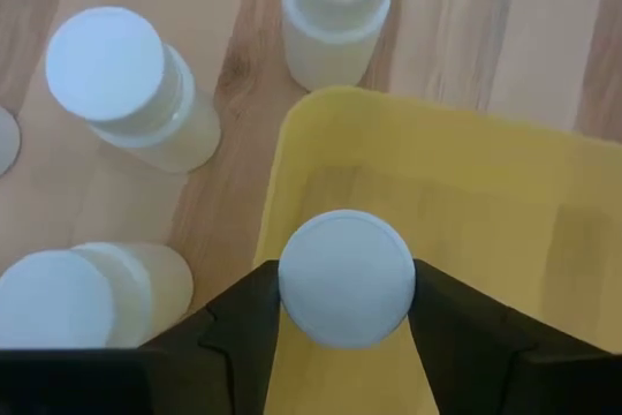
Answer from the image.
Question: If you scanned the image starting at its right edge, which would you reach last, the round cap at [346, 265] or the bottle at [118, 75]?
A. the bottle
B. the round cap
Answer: A.

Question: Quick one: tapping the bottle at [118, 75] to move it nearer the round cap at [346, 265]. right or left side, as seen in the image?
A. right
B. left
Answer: B.

